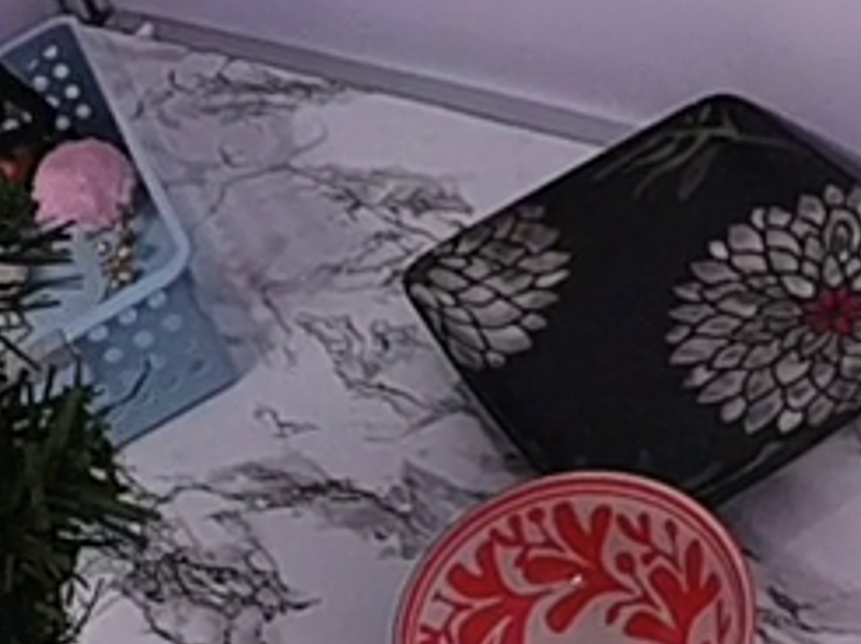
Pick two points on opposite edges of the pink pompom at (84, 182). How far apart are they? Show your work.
Actual span ≈ 4.8 cm
Edge pixels: (84, 141), (84, 229)
Span in the image = 229 − 141 = 88 px
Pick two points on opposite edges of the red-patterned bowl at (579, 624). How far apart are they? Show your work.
Actual span ≈ 11.4 cm
Edge pixels: (397, 633), (754, 633)
Span in the image = 754 − 397 = 357 px
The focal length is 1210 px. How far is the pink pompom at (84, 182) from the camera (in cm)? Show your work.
Distance = focal length × actual span ÷ span in the image = 1210 × 4.8 ÷ 88 = 66.0 cm
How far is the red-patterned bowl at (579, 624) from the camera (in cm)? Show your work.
Distance = focal length × actual span ÷ span in the image = 1210 × 11.4 ÷ 357 = 38.6 cm
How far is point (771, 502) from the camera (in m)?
0.449
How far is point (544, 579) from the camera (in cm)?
41.7
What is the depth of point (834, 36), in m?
0.518
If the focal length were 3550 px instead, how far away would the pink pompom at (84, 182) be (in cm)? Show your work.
Distance = focal length × actual span ÷ span in the image = 3550 × 4.8 ÷ 88 = 193.6 cm
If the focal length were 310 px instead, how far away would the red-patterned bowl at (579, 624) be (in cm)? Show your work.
Distance = focal length × actual span ÷ span in the image = 310 × 11.4 ÷ 357 = 9.9 cm
